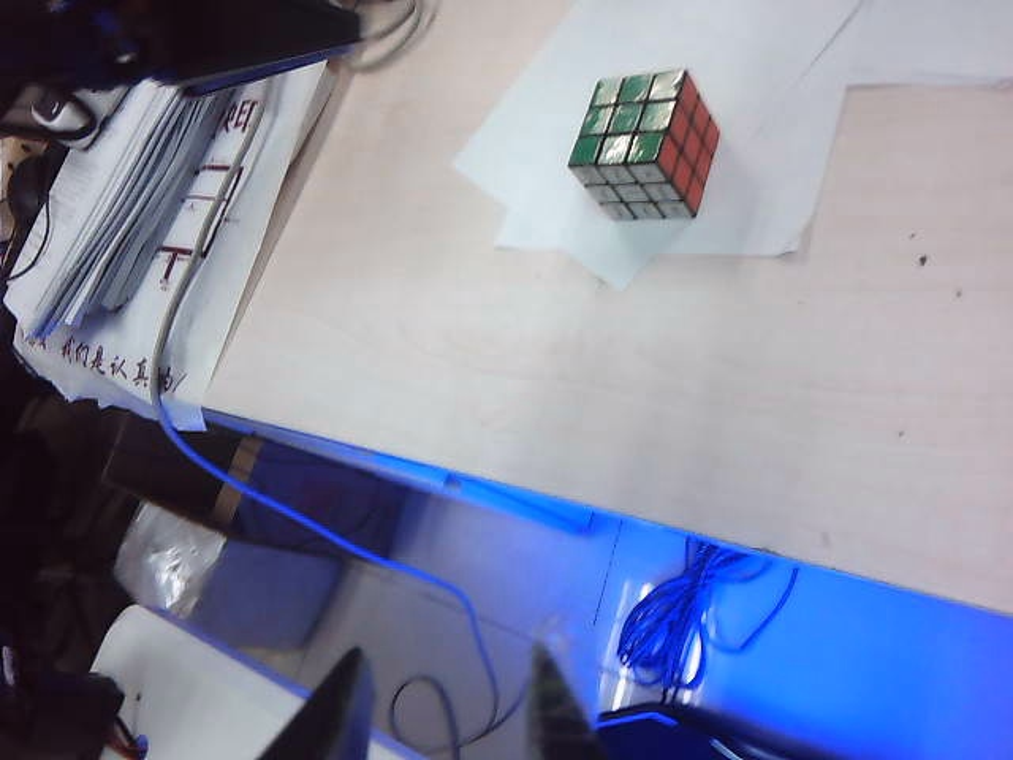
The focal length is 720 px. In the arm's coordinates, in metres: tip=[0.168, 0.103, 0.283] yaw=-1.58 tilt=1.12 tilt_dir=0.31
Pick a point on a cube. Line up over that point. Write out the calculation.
Cube: pixel (641, 157)
Where the gripper would land: (847, 726)
Offset right in the image ≈ -0.041 m
Offset up in the image ≈ 0.268 m
Image right, in the arm's axes = (cos(yaw), sin(yaw)) = (cos(-1.58), sin(-1.58)) = (-0.009, -1.000)
Image up, in the arm's axes = (-sin(yaw), cos(yaw)) = (1.000, -0.009)
Move = offset right · image right + offset up · image up = -0.041 · (-0.009, -1.000) + 0.268 · (1.000, -0.009) = (0.268, 0.039) m
Goal = tip + move = (0.168, 0.103) + (0.268, 0.039) = (0.436, 0.142) m
Distance to move = √(0.268² + 0.039²) = 0.271 m
Lined up already (within 0.02 m)? 0.271 ≥ 0.02, so no
